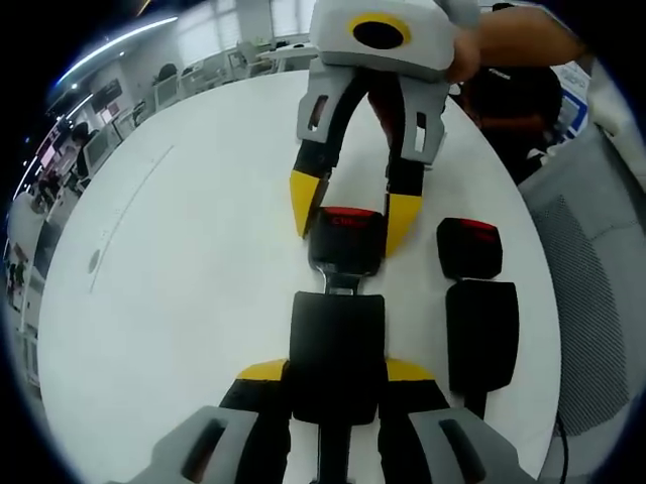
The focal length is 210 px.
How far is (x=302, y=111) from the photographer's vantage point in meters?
0.121

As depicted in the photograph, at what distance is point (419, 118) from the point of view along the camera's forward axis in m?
0.107

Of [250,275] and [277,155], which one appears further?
[277,155]

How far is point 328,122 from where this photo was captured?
0.399ft

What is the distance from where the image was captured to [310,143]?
129 mm

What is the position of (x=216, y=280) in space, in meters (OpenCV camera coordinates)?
(-0.091, 0.018, 0.150)

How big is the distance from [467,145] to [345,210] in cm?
25.8

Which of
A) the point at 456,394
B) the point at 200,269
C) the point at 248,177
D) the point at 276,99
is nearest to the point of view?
the point at 456,394

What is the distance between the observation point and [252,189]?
195mm

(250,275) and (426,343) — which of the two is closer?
(426,343)

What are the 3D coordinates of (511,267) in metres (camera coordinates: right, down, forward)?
(0.169, 0.010, 0.150)

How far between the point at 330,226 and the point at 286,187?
0.085 meters

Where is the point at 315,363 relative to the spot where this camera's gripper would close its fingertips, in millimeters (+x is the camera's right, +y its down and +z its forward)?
(-12, -8, -22)

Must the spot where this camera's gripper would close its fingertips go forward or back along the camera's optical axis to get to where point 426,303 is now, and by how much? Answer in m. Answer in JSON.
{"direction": "forward", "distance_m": 0.024}

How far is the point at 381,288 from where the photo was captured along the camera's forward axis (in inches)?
5.73

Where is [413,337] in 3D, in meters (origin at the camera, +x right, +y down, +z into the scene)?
(0.054, 0.053, 0.129)

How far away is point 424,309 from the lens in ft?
0.452

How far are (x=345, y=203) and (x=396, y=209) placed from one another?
0.062m

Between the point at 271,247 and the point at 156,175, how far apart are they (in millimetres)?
258

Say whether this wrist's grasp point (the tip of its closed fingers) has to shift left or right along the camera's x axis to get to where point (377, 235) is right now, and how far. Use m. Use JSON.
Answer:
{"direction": "right", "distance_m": 0.026}

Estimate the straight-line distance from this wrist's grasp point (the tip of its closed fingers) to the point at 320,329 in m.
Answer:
0.029

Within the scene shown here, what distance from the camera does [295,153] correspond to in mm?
219

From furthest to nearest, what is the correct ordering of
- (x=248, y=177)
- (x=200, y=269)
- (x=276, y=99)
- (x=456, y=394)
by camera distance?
(x=276, y=99) → (x=248, y=177) → (x=200, y=269) → (x=456, y=394)

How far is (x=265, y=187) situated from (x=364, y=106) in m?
0.236

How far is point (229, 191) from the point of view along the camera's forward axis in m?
0.195

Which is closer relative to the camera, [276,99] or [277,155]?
[277,155]

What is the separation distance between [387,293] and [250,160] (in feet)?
0.674
